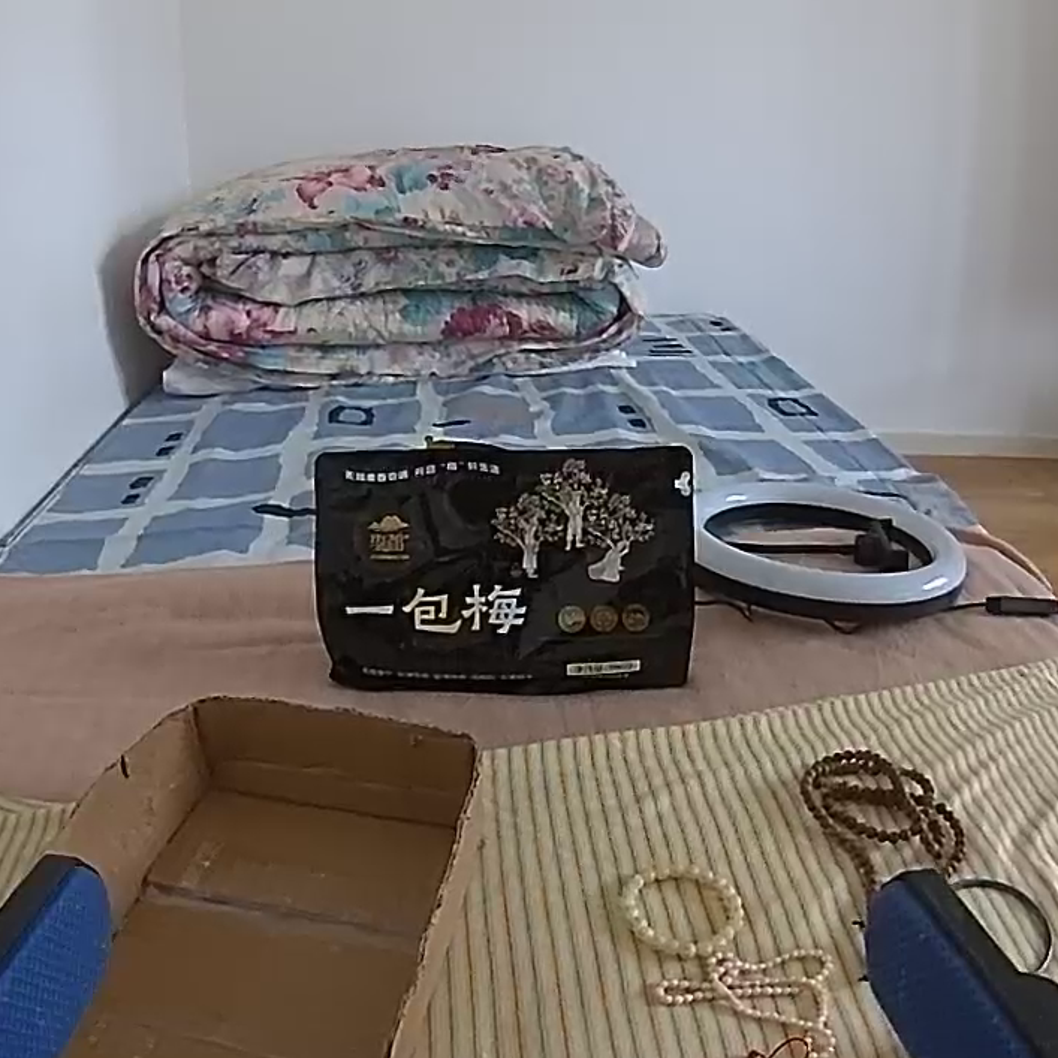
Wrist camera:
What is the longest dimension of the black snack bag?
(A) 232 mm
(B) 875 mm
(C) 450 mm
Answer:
(A) 232 mm
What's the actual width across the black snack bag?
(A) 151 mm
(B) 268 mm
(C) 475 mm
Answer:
(A) 151 mm
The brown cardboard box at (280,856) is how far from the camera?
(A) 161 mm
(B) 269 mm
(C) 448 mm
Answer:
(C) 448 mm
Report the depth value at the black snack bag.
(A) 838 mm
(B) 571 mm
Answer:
(B) 571 mm
